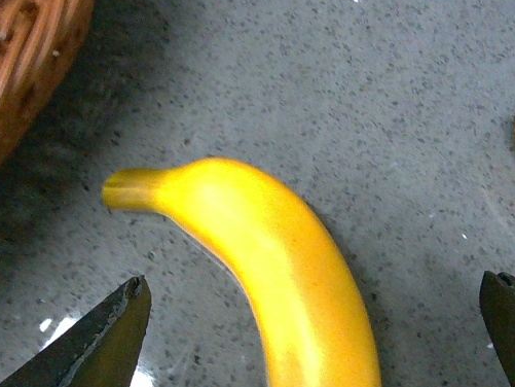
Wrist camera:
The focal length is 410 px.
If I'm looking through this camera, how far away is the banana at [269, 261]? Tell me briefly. The scene depth at the banana at [269, 261] is 13.0 cm.
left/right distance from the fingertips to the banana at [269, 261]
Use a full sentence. I need to move sideways to line up with the banana at [269, 261], and the move is 0.8 cm to the left.
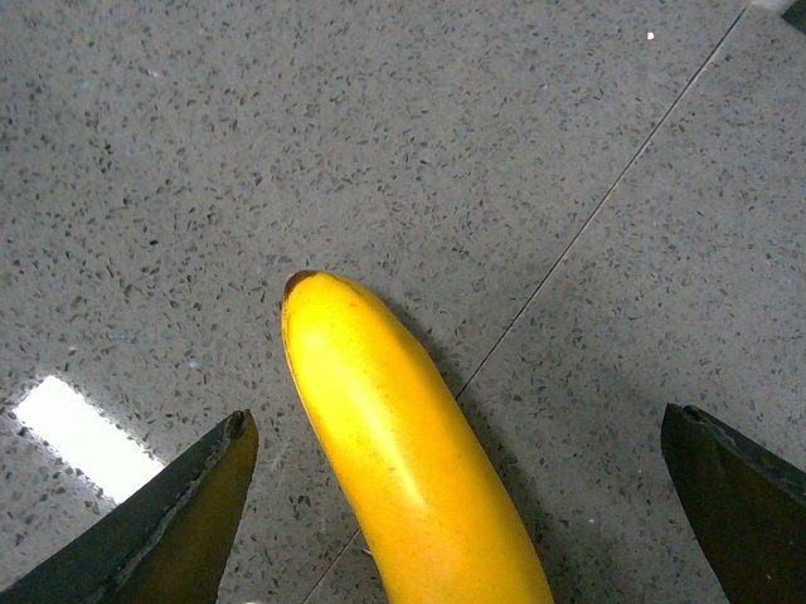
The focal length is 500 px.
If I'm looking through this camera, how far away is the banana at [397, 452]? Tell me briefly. The scene depth at the banana at [397, 452] is 11.8 cm.
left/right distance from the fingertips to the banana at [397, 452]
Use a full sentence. I need to move sideways to line up with the banana at [397, 452], and the move is 0.9 cm to the left.
